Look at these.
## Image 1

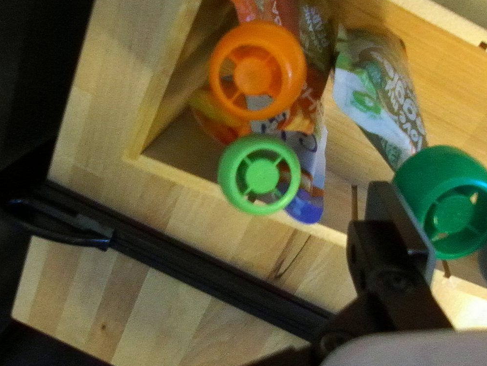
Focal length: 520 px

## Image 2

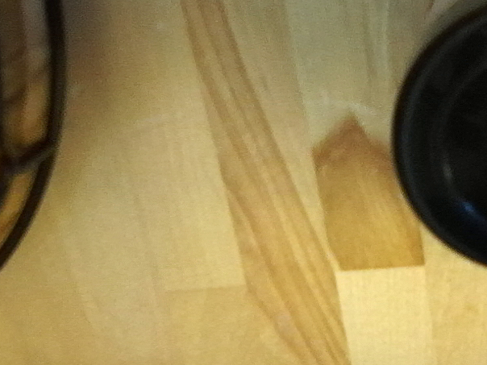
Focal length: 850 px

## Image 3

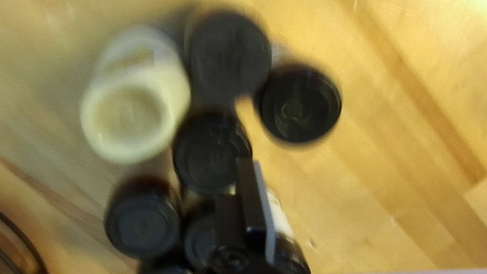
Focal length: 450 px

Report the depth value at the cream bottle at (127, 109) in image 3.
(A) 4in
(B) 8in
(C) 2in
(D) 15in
B
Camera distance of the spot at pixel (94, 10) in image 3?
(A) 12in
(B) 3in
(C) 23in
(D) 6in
A
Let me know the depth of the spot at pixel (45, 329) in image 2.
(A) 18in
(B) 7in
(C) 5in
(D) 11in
D
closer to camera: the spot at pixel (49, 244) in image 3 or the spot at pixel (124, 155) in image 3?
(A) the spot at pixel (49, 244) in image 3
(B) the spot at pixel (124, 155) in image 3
B
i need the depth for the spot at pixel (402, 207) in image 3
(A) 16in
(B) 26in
A
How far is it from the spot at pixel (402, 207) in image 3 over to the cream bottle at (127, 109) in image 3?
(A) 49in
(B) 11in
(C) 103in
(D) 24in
B
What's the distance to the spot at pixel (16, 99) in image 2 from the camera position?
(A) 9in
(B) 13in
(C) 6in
A
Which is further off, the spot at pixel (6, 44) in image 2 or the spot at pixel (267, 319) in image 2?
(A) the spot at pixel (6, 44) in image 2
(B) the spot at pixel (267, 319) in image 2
B
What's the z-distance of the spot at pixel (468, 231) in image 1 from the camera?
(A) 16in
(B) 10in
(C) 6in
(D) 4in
C
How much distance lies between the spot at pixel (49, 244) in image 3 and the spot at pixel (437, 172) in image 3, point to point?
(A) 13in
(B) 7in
A
